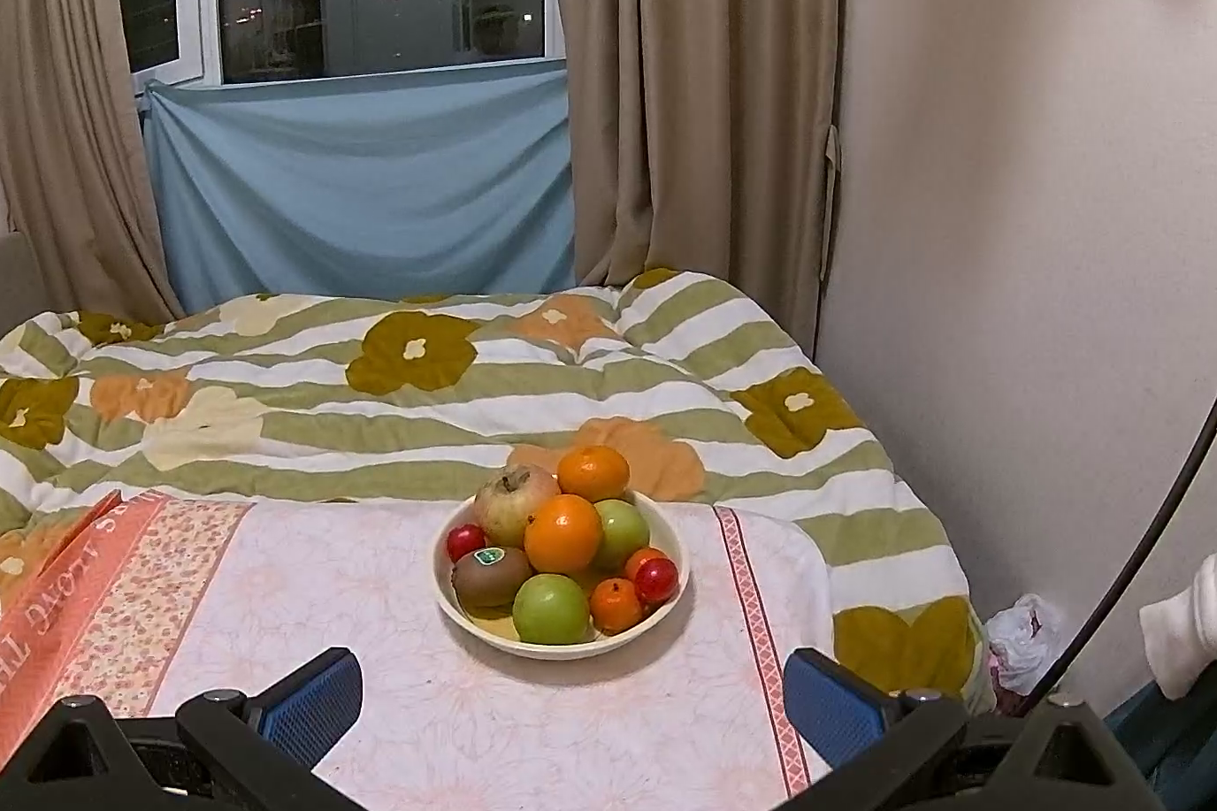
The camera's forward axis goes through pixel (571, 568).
> Relative to the camera, where is the kiwi? Axes are x right, y down, z forward; units are millimeters.
(-55, 56, 470)
